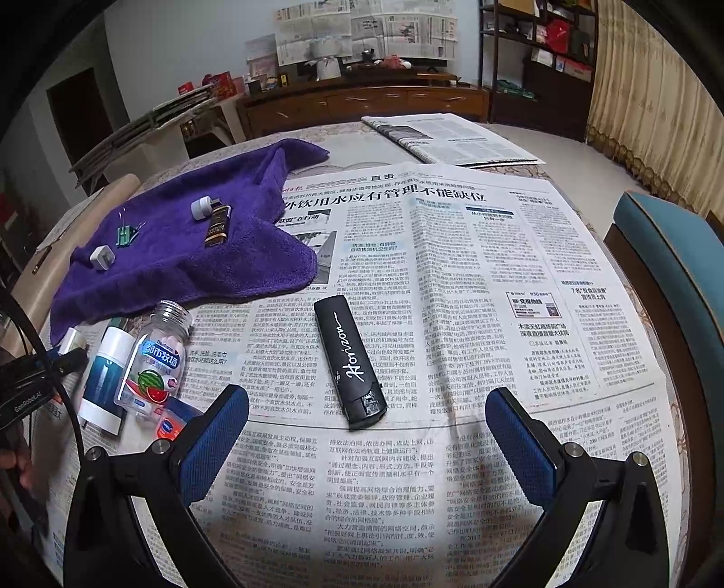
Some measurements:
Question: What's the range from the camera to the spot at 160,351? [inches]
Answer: I'd say 5.4in.

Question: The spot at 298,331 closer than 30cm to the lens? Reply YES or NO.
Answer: YES.

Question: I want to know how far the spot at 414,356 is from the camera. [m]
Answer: About 0.155m.

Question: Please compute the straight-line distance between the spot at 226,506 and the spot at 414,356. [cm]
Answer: Roughly 13.7cm in a straight line.

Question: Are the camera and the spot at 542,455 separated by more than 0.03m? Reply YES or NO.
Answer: YES.

